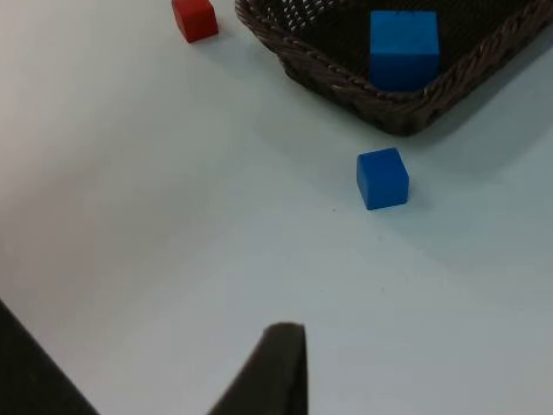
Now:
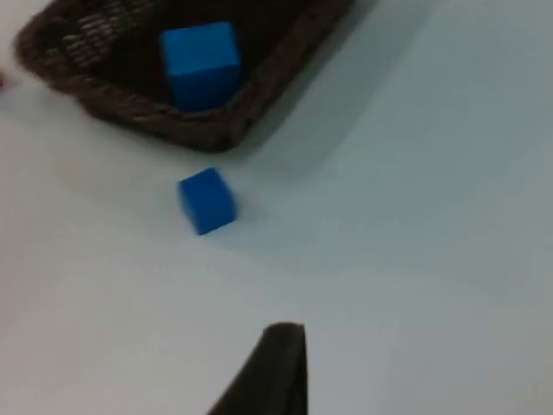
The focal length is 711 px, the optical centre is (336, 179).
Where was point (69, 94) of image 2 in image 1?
[276, 53]
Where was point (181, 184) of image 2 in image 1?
[362, 157]
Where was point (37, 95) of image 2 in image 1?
[247, 49]
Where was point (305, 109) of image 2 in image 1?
[490, 111]
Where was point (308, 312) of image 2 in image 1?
[457, 306]
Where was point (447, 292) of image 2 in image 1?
out of view
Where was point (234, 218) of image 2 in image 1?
[404, 201]
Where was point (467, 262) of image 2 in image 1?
out of view
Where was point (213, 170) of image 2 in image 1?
[394, 150]
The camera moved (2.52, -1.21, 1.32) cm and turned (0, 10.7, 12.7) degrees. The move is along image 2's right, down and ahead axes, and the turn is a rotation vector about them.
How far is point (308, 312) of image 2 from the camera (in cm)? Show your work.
Match in image 1: (457, 306)
Lens distortion: small
Corrected for the turn = (457, 306) rotated by (0, -10.7, -12.7) degrees = (349, 289)
Disparity in x = 349 − 308 = 41 px
Pixels from centre = 349 − 336 = 13 px
Depth = (focal length × move right − pixels from centre × move ahead) / disparity = (711 × 2.52 − 13 × 1.32) / 41 = (1791.72 − 17.16) / 41 = 1774.56 / 41 = 43.3 cm
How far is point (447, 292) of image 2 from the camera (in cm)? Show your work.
Match in image 1: out of view, so can't triangulate
Depth by eye ≈ 44.8 cm
